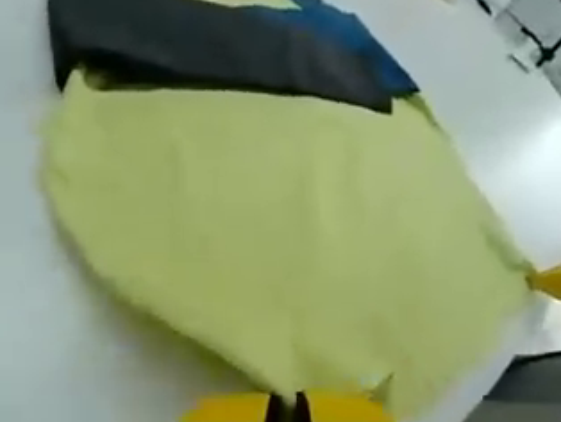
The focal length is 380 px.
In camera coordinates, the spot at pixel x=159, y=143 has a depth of 19.7cm.
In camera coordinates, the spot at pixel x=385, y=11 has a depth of 52.4cm.
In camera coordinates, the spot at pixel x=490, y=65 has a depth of 72.6cm.
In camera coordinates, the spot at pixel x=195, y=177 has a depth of 19.7cm.
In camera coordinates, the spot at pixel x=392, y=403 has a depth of 18.0cm.
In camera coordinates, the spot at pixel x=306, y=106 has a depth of 27.5cm.
